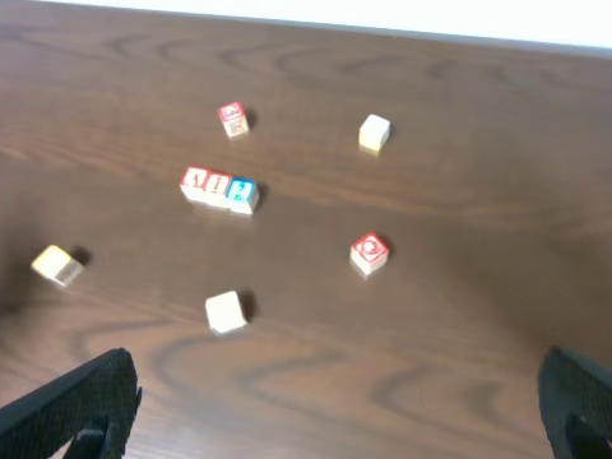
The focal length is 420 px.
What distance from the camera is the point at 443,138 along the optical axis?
552mm

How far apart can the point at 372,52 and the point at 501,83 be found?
0.201 meters

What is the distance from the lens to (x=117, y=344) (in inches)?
18.05

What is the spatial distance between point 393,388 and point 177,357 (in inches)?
8.90

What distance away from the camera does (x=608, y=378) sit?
0.072 metres

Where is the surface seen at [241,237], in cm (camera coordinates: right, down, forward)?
(-7.7, 1.0, 50.8)

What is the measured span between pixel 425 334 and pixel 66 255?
408 mm

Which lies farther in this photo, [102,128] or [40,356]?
[102,128]

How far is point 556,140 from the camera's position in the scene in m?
0.533

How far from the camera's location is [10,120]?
2.109ft

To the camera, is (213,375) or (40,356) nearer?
(213,375)

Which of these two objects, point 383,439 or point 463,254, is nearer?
point 383,439

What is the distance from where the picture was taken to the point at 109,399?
0.286 ft

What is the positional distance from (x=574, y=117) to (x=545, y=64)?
11.1 centimetres

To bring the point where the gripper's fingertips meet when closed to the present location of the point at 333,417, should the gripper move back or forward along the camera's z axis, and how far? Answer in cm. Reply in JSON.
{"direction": "forward", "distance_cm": 30.6}

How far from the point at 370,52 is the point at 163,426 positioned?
0.579 meters

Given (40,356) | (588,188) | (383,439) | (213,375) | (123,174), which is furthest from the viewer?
(123,174)

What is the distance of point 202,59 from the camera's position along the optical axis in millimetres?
673

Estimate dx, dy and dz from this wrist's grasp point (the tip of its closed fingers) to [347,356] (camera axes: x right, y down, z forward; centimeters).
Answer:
(3.8, 9.7, 33.3)

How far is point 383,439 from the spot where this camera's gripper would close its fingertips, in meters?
0.342

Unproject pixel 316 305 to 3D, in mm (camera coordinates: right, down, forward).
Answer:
(13, 84, 457)

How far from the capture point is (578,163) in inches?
20.15

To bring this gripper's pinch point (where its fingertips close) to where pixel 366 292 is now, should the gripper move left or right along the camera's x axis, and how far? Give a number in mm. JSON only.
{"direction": "right", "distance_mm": 62}

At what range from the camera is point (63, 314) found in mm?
481

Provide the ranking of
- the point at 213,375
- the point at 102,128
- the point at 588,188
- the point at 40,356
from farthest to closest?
the point at 102,128
the point at 588,188
the point at 40,356
the point at 213,375

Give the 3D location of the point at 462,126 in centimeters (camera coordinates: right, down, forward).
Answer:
(21.6, -14.2, 55.8)

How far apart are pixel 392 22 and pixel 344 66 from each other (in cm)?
12.9
